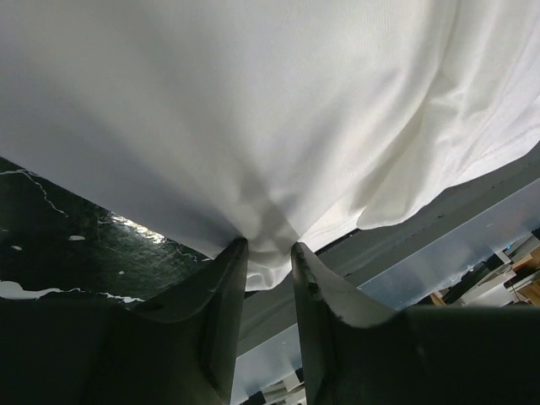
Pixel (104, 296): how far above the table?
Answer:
0.0 cm.
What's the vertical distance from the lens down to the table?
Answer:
7.1 cm.
